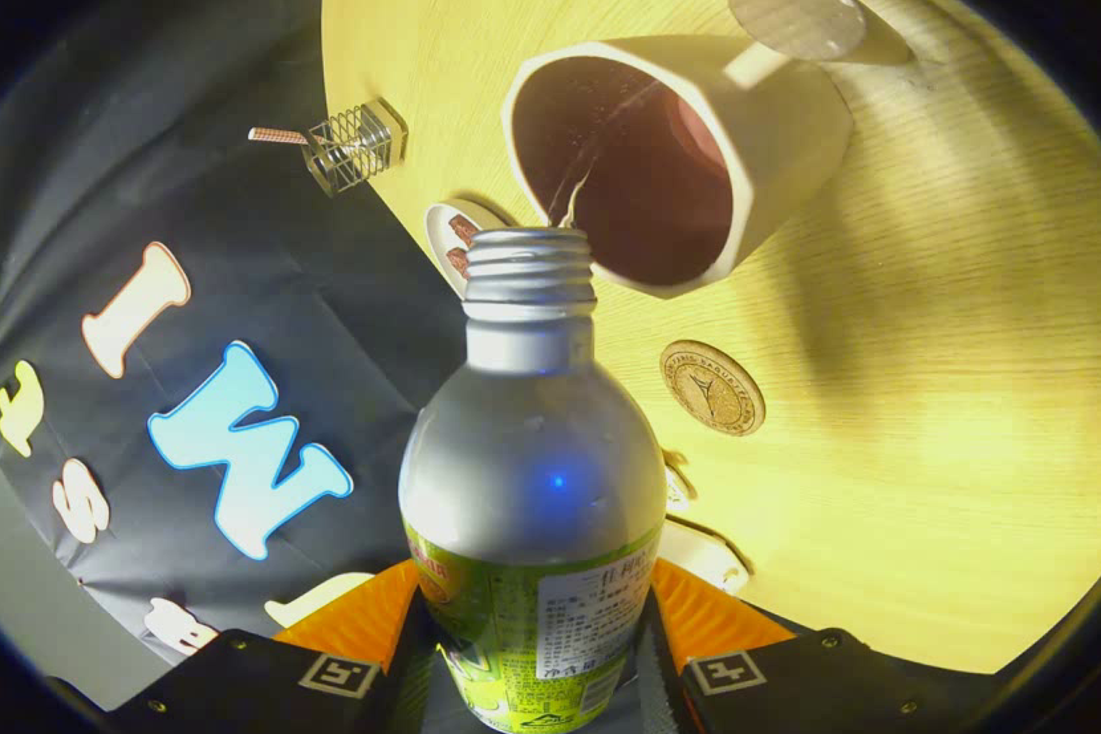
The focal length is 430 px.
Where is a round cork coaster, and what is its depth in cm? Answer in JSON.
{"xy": [715, 390], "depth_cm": 37.0}
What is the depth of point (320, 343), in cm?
67.5
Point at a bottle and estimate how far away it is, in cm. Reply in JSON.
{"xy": [532, 486], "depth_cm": 7.8}
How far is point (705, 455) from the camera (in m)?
0.465
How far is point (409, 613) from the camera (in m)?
0.100
